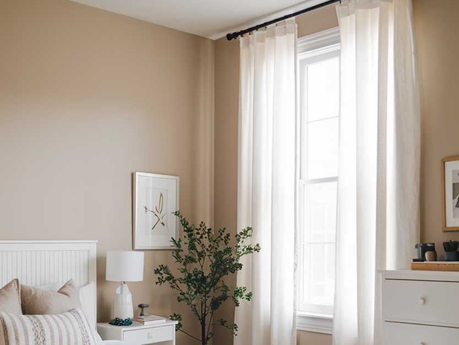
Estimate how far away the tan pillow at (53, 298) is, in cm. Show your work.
Edges: (20, 301), (79, 296)
Actual span ≈ 32.6 cm
Span in the image = √((79 - 20)² + (301 - 296)²) = 59 px
Focal length ≈ 660 px
Distance = focal length × actual span / span in the image = 660 × 32.6 / 59 = 364.7 cm
